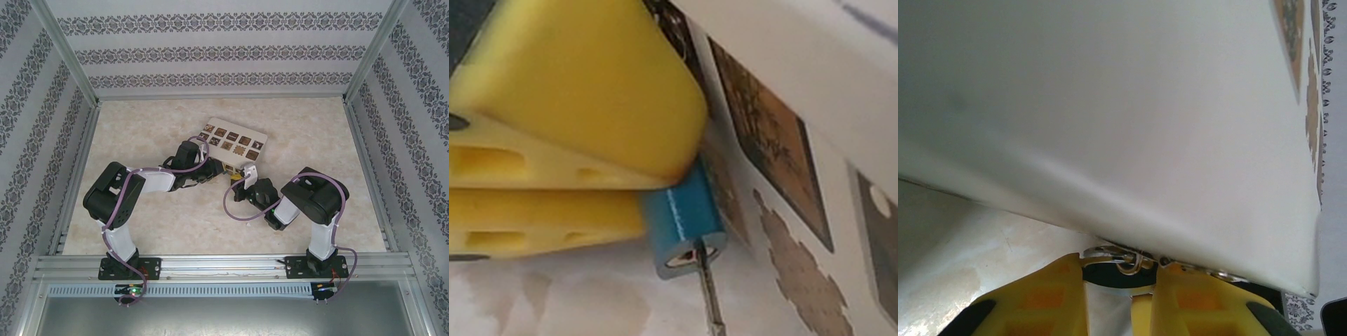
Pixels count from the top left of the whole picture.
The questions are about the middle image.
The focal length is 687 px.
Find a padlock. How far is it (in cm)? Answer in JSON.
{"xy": [684, 227], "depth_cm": 10.7}
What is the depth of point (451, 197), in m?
0.11
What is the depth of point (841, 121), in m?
0.06
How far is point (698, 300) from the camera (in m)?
0.16
